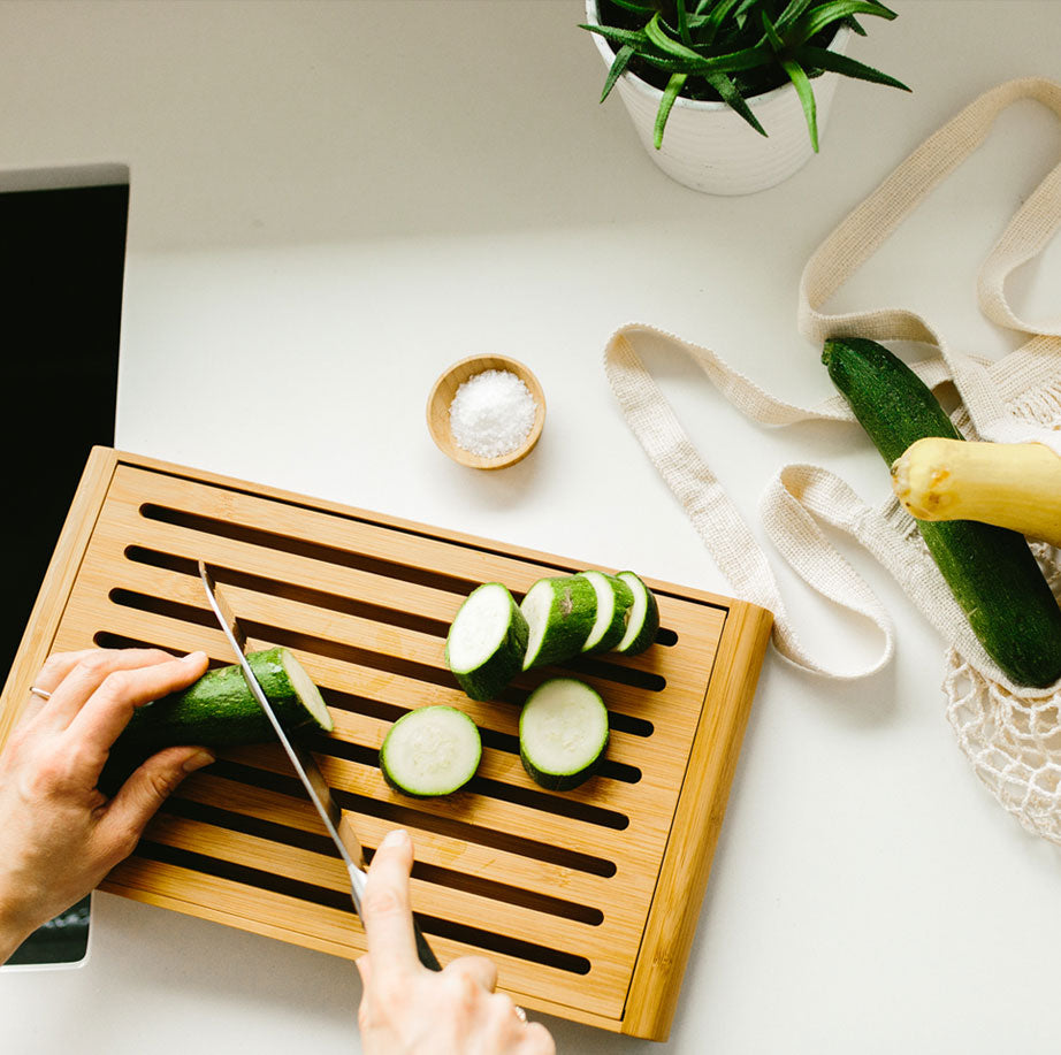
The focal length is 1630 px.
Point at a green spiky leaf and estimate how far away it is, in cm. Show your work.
Pixel: (844, 66)
Endpoints: (795, 52), (910, 89)
Apparent span = sqrt((910 - 795)^2 + (89 - 52)^2) = 121 px
Actual span: about 6.0 cm
Depth = focal length * actual span / apparent span = 1630 * 6.0 / 121 = 80.8 cm
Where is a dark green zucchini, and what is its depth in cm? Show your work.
Pixel: (222, 712)
Endpoints: (112, 749), (314, 685)
Apparent span = sqrt((314 - 112)^2 + (749 - 685)^2) = 212 px
Actual span: about 11.2 cm
Depth = focal length * actual span / apparent span = 1630 * 11.2 / 212 = 86.1 cm
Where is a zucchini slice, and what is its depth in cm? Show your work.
Pixel: (487, 641)
Endpoints: (478, 698), (496, 582)
Apparent span = sqrt((496 - 478)^2 + (698 - 582)^2) = 117 px
Actual span: about 6.1 cm
Depth = focal length * actual span / apparent span = 1630 * 6.1 / 117 = 85.0 cm
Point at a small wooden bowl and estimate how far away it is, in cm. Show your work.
Pixel: (447, 399)
Endpoints: (427, 422), (544, 394)
Apparent span = sqrt((544 - 427)^2 + (422 - 394)^2) = 120 px
Actual span: about 6.8 cm
Depth = focal length * actual span / apparent span = 1630 * 6.8 / 120 = 92.4 cm
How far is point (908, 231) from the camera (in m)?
0.92
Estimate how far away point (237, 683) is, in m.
0.86
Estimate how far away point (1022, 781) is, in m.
0.85
